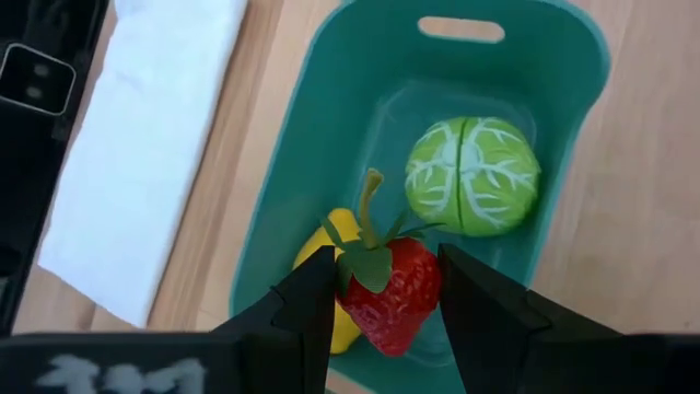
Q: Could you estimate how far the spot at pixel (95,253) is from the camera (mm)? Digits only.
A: 250
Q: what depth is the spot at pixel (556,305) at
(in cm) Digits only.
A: 6.7
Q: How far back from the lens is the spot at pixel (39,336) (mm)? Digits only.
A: 35
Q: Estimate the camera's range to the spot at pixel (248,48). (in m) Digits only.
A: 0.235
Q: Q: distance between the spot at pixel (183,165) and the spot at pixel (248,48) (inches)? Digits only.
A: 3.5
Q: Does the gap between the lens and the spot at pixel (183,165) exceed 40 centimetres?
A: Nope.
